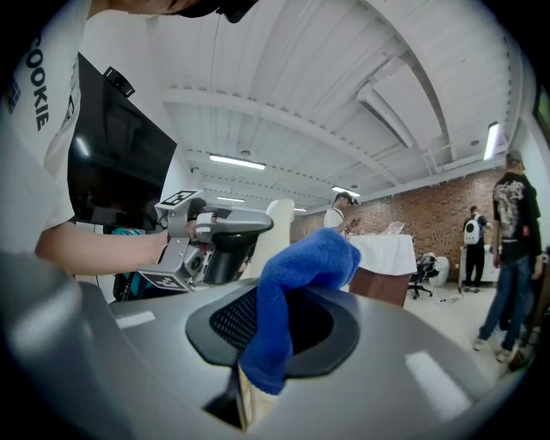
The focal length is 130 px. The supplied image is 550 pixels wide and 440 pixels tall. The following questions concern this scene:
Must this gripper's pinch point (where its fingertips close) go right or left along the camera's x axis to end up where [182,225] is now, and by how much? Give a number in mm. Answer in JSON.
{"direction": "left", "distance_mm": 112}

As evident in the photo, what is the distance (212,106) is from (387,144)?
10.577 ft

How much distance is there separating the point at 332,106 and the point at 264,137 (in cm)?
138.3

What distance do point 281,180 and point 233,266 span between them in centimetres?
423.0

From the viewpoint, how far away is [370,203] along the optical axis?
12.959ft

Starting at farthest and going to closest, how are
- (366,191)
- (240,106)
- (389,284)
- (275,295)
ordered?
(366,191) > (240,106) > (389,284) > (275,295)

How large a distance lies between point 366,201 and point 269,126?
412.4 cm

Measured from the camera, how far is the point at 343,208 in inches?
63.25

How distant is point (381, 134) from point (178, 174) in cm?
436.1

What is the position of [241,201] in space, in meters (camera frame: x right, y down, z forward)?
(-1.460, -0.642, 5.449)

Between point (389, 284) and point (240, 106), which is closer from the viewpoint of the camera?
point (389, 284)

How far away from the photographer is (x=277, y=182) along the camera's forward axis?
4359 millimetres

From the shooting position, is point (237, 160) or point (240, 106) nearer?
point (240, 106)

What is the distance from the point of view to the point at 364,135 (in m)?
1.911

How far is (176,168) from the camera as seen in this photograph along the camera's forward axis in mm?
2397

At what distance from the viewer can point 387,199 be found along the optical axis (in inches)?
133.51

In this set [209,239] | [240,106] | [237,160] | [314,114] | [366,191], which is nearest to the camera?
[209,239]

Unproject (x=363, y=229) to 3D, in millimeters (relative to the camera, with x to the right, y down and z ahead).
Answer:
(3078, 471, 4017)

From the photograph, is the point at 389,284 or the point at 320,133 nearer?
the point at 389,284

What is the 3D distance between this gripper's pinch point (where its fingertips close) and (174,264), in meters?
0.109

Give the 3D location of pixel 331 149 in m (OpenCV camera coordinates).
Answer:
(1.185, -1.442, 2.471)

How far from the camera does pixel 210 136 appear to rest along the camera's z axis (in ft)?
7.479

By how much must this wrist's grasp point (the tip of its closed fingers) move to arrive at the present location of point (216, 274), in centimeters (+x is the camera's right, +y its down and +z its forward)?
(-7.8, 3.1, 6.2)

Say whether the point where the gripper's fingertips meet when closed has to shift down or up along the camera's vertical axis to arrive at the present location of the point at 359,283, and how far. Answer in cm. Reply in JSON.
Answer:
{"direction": "down", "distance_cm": 40.2}

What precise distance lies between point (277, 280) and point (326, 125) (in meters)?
2.573

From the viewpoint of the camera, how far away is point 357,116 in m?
1.553

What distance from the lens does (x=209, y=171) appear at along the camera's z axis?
12.352 ft
